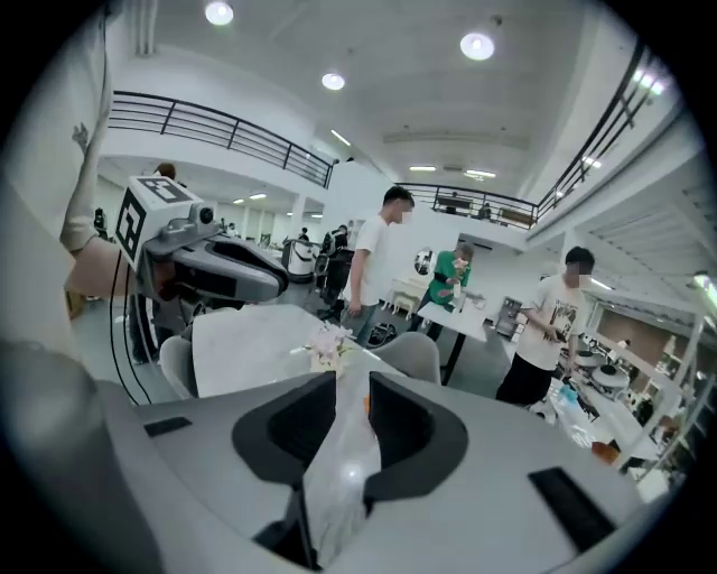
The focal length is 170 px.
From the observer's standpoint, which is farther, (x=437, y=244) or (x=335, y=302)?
(x=437, y=244)

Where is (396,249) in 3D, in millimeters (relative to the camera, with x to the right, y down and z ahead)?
(919, -937, 3715)

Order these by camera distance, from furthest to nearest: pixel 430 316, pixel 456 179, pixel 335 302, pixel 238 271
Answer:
pixel 456 179 → pixel 335 302 → pixel 430 316 → pixel 238 271

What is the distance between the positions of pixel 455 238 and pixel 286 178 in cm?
428.5

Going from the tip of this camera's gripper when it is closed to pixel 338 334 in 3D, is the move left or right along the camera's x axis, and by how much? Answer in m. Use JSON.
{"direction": "left", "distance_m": 0.048}

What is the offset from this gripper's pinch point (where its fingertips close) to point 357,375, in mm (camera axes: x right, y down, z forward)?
(17, 288, 535)

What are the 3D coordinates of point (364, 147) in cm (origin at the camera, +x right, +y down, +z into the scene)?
(34.0, -537.2, 520.5)

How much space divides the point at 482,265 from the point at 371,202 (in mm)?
3909

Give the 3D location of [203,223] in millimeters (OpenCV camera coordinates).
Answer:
(-173, -77, 146)

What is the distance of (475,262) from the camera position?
4655mm

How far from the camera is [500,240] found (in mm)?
3360

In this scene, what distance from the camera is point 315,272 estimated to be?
4.102 m

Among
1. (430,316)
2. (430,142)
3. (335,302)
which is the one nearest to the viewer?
(430,316)

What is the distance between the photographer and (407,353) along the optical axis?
97.5cm

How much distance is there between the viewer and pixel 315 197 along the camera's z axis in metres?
4.620

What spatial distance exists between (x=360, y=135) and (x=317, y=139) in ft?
4.976

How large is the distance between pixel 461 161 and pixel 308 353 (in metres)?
7.957

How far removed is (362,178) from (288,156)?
2.080 meters

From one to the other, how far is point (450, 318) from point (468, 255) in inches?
30.14

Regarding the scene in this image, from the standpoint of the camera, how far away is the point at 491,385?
185.2cm

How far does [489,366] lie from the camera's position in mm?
2350

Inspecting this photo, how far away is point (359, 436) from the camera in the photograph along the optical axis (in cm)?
38.7

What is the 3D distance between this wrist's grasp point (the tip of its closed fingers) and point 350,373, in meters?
0.602

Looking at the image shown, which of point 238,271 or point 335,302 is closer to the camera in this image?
point 238,271

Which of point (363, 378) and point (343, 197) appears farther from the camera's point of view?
point (343, 197)

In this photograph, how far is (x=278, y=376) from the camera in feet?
1.751

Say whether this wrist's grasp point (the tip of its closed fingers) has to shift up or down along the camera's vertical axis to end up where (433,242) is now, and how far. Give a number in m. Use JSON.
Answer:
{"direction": "up", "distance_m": 1.054}
